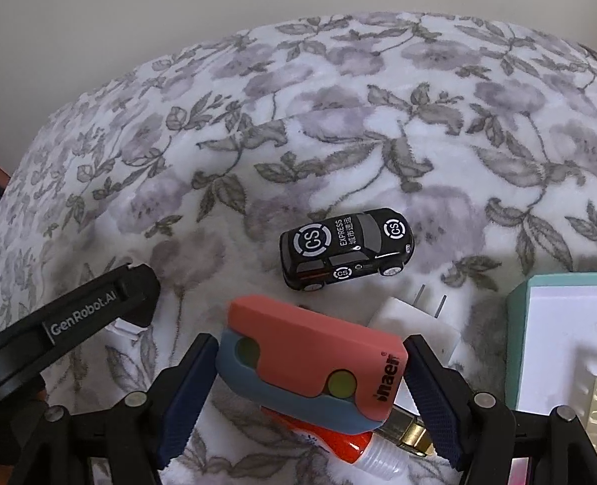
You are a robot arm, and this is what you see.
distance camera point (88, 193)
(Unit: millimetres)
284 mm or so.
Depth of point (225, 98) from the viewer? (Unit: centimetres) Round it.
Point (225, 98) sits about 27 cm away.
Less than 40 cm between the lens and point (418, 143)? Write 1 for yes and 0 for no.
1
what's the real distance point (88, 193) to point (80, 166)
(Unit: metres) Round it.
I get 0.08 m.
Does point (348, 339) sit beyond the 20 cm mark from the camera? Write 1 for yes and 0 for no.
0
